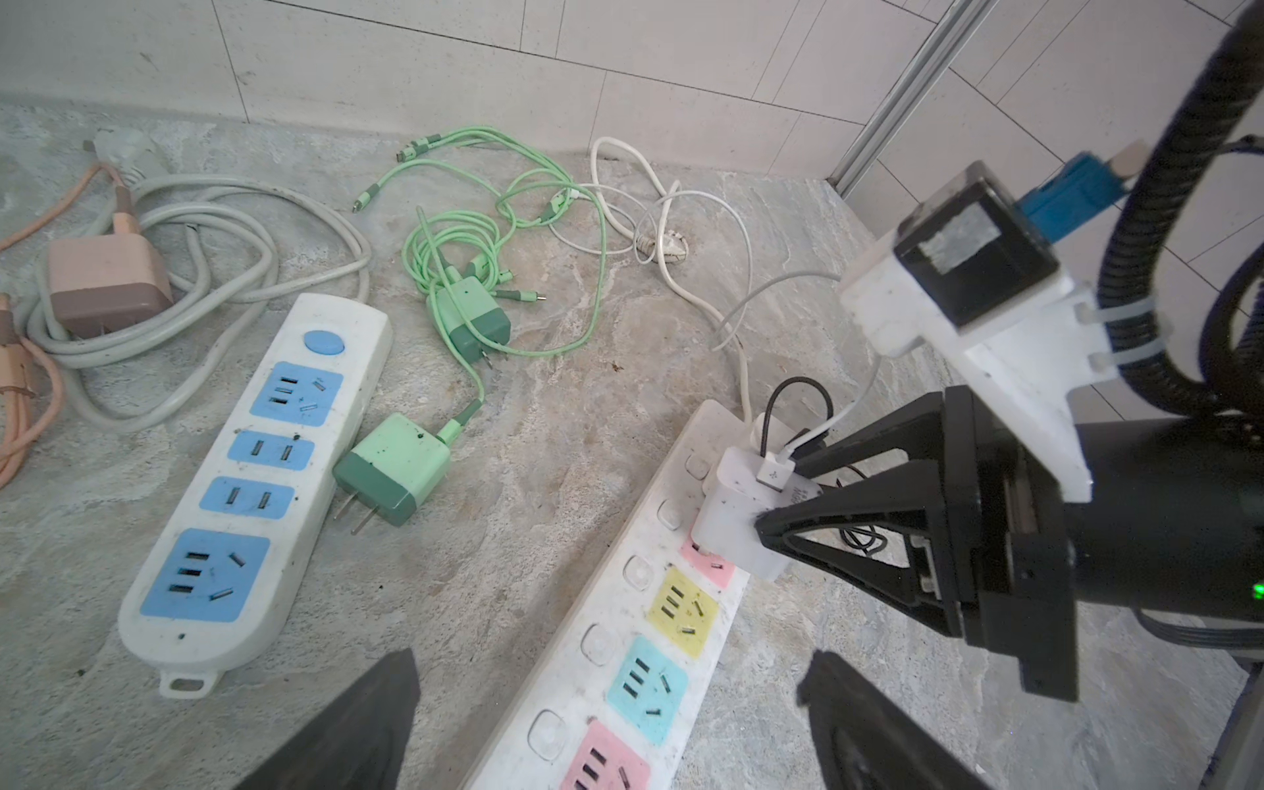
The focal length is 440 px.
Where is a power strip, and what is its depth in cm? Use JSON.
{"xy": [656, 614], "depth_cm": 23.2}
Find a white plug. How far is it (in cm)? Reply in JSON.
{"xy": [731, 513], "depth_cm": 23.8}
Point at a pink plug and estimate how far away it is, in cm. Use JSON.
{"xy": [106, 288], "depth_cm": 22.7}
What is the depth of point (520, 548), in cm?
25.7
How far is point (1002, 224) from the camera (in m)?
0.123
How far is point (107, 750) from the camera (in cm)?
16.8
